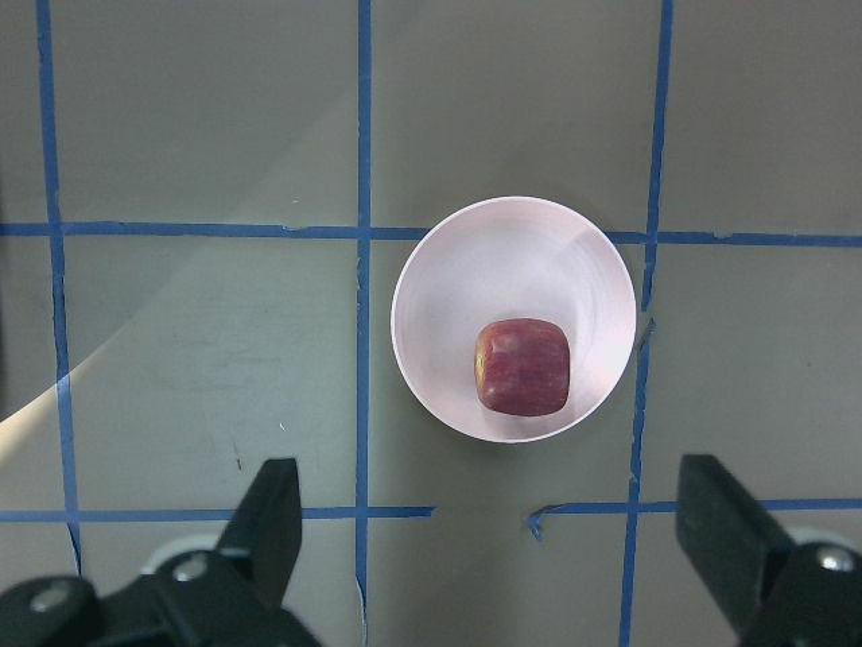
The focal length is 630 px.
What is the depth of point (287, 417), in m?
0.52
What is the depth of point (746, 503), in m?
0.12
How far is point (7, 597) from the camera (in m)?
0.09
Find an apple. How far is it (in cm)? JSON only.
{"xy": [521, 364], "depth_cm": 44.7}
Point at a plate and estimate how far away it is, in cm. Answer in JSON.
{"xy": [451, 268], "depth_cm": 50.6}
